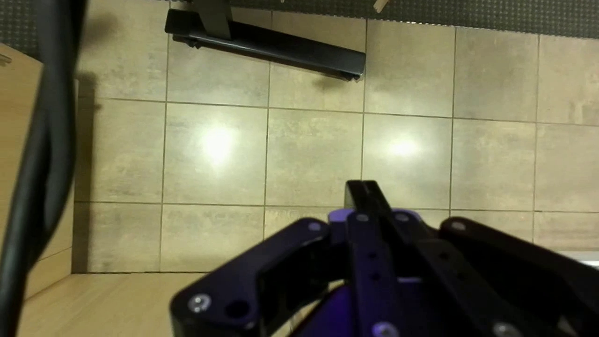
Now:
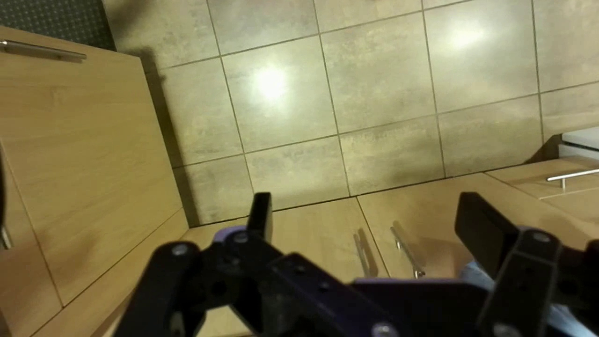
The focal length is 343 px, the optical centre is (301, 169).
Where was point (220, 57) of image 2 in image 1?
[165, 102]
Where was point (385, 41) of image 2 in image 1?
[326, 130]
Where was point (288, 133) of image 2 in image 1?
[215, 192]
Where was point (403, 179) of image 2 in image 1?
hidden
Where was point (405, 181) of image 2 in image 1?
hidden
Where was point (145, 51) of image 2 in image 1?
[87, 76]
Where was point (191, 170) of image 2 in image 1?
[97, 208]
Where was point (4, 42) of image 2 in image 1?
out of view
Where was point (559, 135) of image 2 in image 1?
hidden
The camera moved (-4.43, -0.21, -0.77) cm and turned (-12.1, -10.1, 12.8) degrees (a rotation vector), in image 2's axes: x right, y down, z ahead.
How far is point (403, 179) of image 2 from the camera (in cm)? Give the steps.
In image 1: hidden, so can't triangulate
Depth by eye: about 125.8 cm
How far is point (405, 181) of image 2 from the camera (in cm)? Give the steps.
In image 1: hidden, so can't triangulate
Depth by eye: about 125.9 cm
